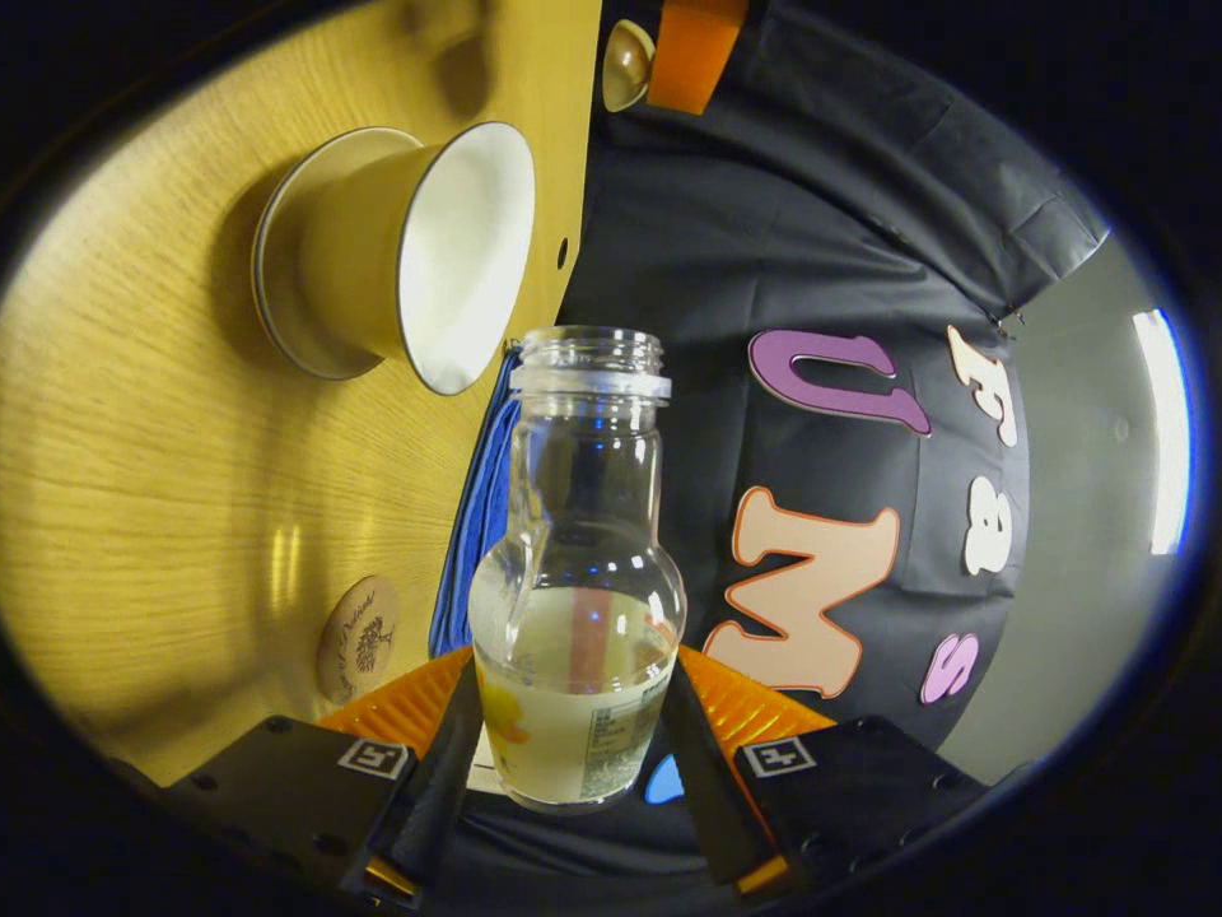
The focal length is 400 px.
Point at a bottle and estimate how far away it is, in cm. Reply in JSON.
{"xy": [578, 599], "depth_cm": 9.2}
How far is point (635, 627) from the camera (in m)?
0.094
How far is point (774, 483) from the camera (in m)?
0.580
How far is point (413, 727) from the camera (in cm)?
7.8
